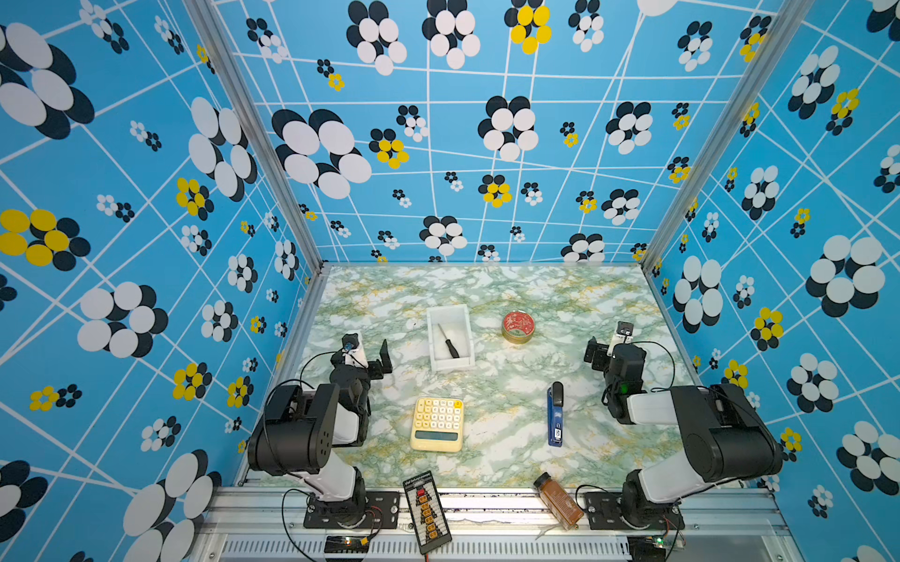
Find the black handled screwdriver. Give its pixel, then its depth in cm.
(454, 354), 98.3 cm
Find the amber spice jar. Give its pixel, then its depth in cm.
(566, 512), 71.2 cm
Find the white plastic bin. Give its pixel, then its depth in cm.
(445, 322), 109.5 cm
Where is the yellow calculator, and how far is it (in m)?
(438, 422), 0.853 m
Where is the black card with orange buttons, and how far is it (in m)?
(422, 497), 0.751 m
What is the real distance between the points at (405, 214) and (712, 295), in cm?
91.2
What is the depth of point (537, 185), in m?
1.04
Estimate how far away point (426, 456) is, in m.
0.83
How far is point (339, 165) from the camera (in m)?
0.98
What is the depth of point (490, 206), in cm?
109.1
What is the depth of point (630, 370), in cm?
72.0
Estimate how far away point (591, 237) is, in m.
1.17
